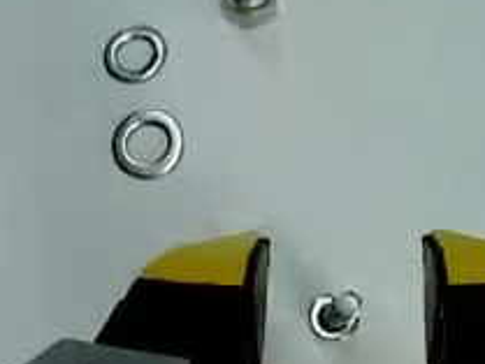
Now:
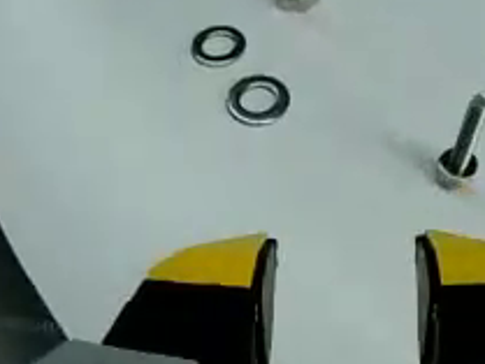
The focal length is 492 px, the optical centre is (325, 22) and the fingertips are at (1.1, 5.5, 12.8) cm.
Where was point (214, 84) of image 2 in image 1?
[113, 106]
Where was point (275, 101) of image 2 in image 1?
[163, 151]
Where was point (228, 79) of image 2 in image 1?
[127, 105]
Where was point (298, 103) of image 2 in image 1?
[186, 157]
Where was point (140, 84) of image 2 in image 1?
[43, 80]
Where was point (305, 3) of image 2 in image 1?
[254, 18]
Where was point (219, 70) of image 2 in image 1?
[126, 87]
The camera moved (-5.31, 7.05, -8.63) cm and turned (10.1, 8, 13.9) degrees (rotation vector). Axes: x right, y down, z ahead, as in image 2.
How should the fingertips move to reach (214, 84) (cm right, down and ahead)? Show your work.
Same point in image 1: (113, 106)
Lens distortion: significant, but it mostly cancels in the depth
With the camera's turn undone = (113, 106) rotated by (-10.1, -8, -13.9) degrees = (53, 274)
Parallax in y = 274 − 84 = 190 px
Pixels from centre = 274 − 22 = 252 px
Depth = (focal length × move down − pixels from centre × move ahead) / parallax = (492 × 7.05 − 252 × (-8.63)) / 190 = (3468.6 − (-2174.76)) / 190 = 5643.36 / 190 = 29.7 cm
Right of the camera ≈ -6.9 cm
Down from the camera ≈ 3.8 cm
Offset = (right, down, depth) − fingertips = (-6.9, 3.8, 29.7) − (1.1, 5.5, 12.8) = (-8.0, -1.7, 16.9) cm
Is that point where the fingertips would close? no
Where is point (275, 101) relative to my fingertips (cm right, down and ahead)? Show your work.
Same point in image 1: (163, 151)
Lens distortion: significant, but it mostly cancels in the depth
With the camera's turn undone = (163, 151) rotated by (-10.1, -8, -13.9) degrees = (120, 309)
Parallax in y = 309 − 101 = 208 px
Pixels from centre = 309 − 22 = 287 px
Depth = (focal length × move down − pixels from centre × move ahead) / parallax = (492 × 7.05 − 287 × (-8.63)) / 208 = (3468.6 − (-2476.81)) / 208 = 5945.41 / 208 = 28.6 cm
Right of the camera = (x − centre x) × depth / focal length = (275 − 325) × 28.6 / 492 = -2.9 cm
Down from the camera = (y − centre y) × depth / focal length = (101 − 22) × 28.6 / 492 = 4.6 cm
Offset = (right, down, depth) − fingertips = (-2.9, 4.6, 28.6) − (1.1, 5.5, 12.8) = (-4.0, -0.9, 15.8) cm
Is that point where the fingertips would close? no
